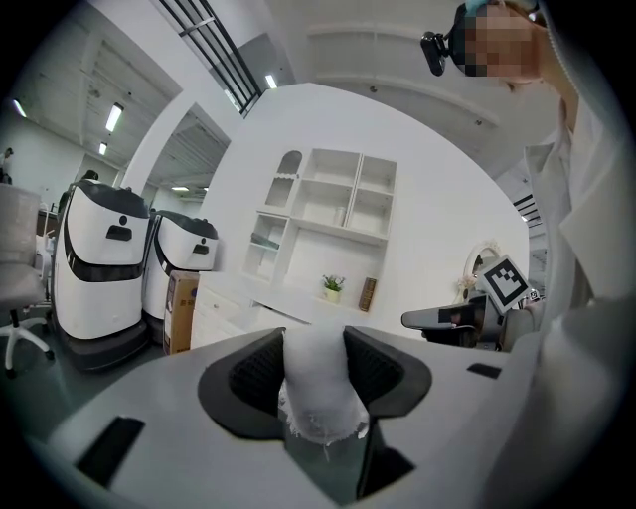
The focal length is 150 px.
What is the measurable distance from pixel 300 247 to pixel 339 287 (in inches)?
19.64

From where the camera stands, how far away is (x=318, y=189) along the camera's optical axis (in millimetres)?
1161

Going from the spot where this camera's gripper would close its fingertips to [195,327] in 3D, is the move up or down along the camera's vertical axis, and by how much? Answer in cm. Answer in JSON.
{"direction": "down", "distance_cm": 38.6}

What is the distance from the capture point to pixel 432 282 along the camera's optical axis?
1.021 m

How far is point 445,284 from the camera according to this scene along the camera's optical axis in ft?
3.270

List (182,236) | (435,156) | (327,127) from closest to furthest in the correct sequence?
(182,236)
(435,156)
(327,127)

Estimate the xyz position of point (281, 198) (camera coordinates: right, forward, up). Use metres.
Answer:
(-0.263, 1.083, 0.431)

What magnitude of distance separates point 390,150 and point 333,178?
2.157 ft

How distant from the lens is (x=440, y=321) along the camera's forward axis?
16.2cm

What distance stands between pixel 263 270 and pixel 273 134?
163.4cm

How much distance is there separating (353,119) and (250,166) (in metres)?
1.290

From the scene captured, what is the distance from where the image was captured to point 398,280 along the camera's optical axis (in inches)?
42.43

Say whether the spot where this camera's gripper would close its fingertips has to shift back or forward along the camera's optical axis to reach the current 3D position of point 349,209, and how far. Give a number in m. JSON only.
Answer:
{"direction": "forward", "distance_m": 0.867}

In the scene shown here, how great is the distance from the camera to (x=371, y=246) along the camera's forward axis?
114.8 cm

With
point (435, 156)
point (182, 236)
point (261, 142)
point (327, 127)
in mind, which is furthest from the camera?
point (261, 142)

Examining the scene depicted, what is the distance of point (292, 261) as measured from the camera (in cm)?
126.3

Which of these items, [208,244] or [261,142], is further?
[261,142]

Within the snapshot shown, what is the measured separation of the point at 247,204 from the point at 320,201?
765 millimetres

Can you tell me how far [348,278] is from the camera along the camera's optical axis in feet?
3.774

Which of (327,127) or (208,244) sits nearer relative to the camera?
(208,244)

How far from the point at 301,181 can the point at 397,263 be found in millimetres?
984

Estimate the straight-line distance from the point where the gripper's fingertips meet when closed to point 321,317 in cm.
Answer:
61.2

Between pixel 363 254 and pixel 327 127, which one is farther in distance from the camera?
pixel 327 127

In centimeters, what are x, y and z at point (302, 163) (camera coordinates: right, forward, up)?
(-10.9, 108.1, 72.7)

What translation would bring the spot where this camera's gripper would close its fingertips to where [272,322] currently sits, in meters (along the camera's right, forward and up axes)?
(-0.216, 0.557, -0.270)

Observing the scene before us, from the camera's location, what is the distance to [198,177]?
340.9 centimetres

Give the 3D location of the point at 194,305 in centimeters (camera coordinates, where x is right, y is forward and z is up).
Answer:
(-81.0, 80.8, -33.7)
